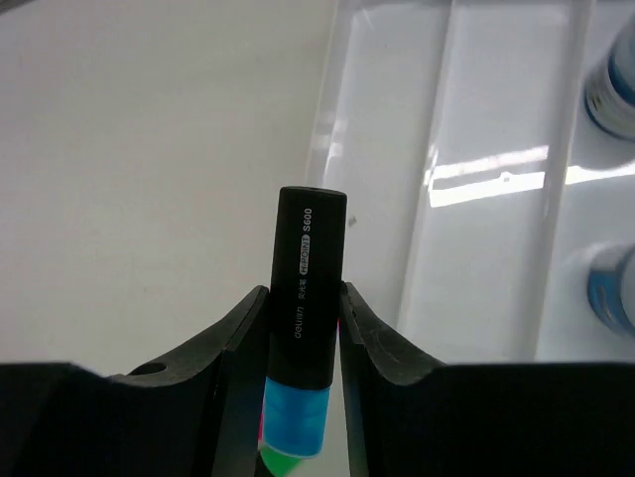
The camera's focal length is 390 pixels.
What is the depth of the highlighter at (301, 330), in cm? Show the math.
Real size ≈ 9.4 cm
Edge pixels: (291, 455), (313, 188)
Size in the image = √((313 − 291)² + (455 − 188)²) = 268 px
Depth = focal length × real size ÷ size in the image = 390 × 9.4 ÷ 268 = 13.7 cm
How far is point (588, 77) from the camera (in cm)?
24.5
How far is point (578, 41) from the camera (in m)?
0.255
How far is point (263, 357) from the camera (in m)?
0.115
